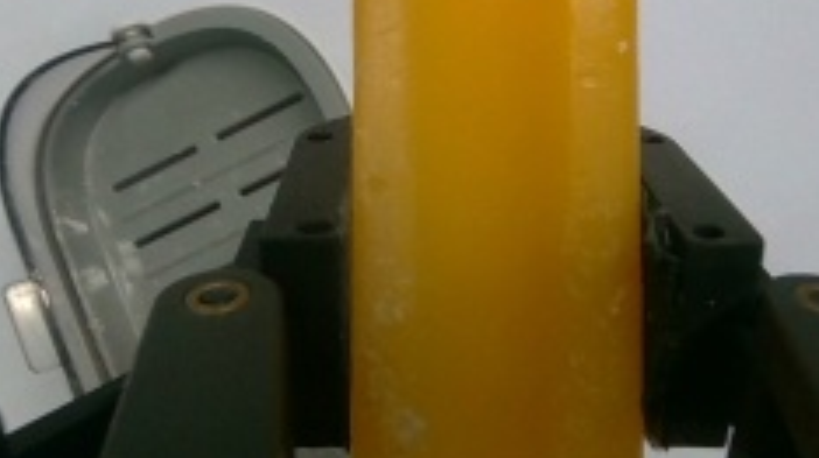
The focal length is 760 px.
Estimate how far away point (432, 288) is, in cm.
8.3
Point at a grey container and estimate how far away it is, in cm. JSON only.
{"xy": [148, 183], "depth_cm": 19.9}
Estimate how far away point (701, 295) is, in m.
0.079
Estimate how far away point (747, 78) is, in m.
0.263
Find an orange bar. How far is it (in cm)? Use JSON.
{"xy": [495, 215], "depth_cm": 8.3}
